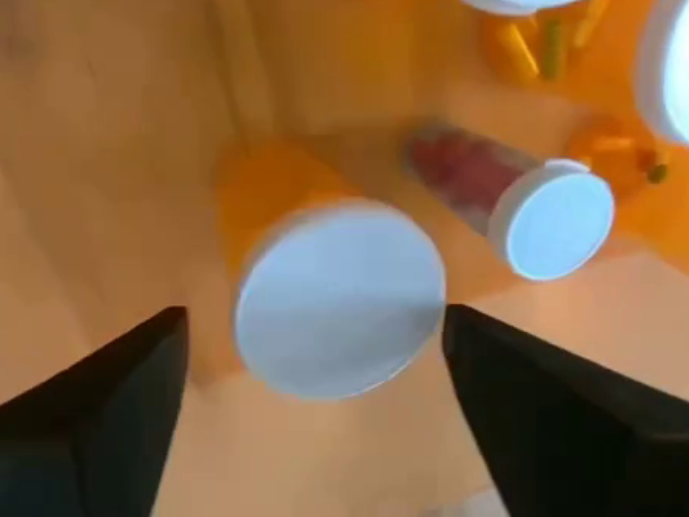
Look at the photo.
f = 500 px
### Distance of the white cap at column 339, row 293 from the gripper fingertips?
0.7 inches

